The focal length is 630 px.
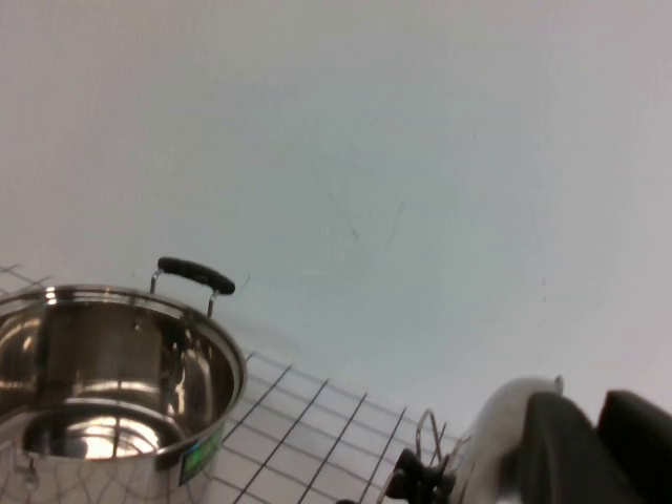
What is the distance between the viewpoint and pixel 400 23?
577mm

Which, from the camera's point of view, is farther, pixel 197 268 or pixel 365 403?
pixel 365 403

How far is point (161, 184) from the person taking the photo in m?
0.718

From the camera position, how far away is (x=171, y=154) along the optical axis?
70.0 centimetres

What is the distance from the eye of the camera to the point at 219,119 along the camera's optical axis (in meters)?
0.667

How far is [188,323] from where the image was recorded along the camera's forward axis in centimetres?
56.8

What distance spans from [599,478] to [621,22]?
0.523 m

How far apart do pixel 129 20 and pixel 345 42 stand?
23.3cm

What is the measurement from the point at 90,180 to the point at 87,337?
0.250m

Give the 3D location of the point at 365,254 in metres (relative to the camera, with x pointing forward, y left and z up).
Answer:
(0.669, -0.034, 0.012)

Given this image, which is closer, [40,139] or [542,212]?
[542,212]

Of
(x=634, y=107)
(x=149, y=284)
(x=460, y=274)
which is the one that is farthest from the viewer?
(x=149, y=284)

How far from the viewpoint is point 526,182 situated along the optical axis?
1.926 ft

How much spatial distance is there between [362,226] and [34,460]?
0.374 metres

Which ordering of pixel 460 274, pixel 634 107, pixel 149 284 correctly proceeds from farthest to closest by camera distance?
pixel 149 284
pixel 460 274
pixel 634 107

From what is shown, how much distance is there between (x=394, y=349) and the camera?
701 mm

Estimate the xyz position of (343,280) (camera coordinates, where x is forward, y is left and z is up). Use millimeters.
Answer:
(689, -11, -16)

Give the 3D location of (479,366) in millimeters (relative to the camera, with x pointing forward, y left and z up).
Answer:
(676, -154, -107)

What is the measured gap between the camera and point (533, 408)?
0.109 m

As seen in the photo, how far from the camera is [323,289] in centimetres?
70.0

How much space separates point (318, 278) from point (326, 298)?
0.081 ft

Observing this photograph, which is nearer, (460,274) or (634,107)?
(634,107)

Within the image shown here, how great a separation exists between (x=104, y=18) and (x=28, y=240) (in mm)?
303
